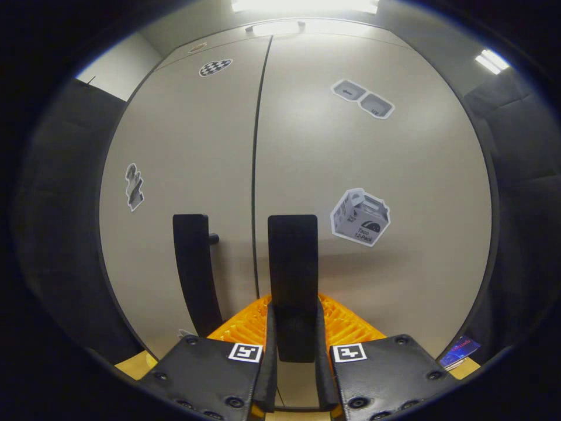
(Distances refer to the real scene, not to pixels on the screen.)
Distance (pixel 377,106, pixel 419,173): 8.3 cm
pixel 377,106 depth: 13.6 cm
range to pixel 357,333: 6.5 cm
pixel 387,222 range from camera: 12.7 cm
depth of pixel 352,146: 13.7 cm
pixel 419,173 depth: 12.6 cm
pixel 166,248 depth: 16.1 cm
